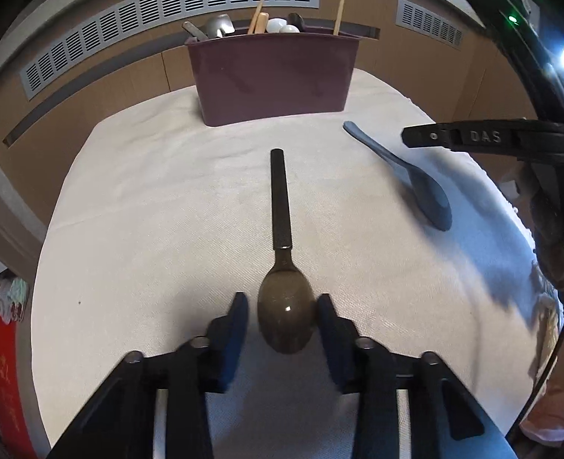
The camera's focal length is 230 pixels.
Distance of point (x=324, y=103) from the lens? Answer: 247 mm
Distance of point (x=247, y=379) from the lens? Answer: 100 mm
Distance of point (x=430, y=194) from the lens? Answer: 158 mm
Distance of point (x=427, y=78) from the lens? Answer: 443 mm
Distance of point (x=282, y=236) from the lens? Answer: 149 mm
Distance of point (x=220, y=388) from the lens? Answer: 64 mm
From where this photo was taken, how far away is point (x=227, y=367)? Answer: 71 mm
